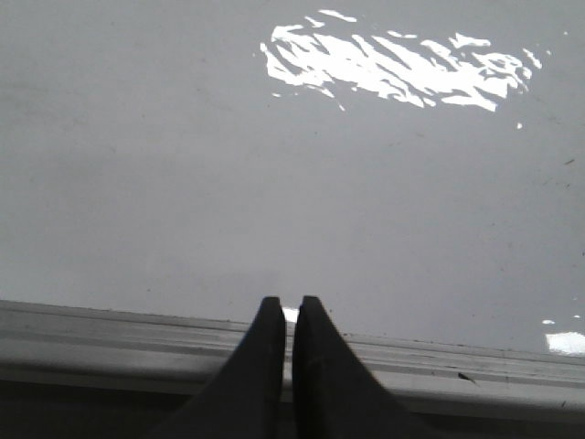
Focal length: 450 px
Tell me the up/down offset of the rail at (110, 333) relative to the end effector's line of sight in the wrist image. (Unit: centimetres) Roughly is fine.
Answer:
down 2cm
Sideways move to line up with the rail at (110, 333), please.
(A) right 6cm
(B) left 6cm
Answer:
B
